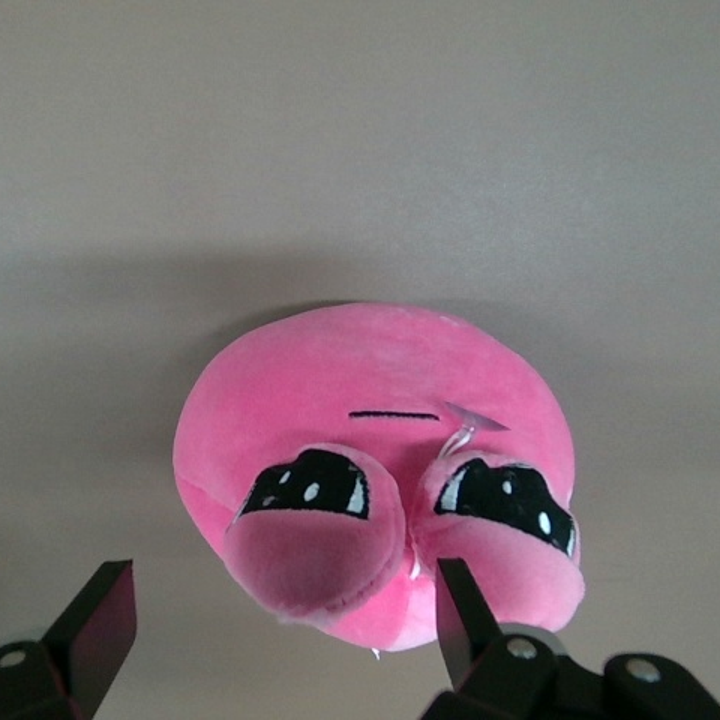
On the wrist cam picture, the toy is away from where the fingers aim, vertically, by 2.6 centimeters up.
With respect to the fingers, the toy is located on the right.
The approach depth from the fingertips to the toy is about 4.6 centimeters.
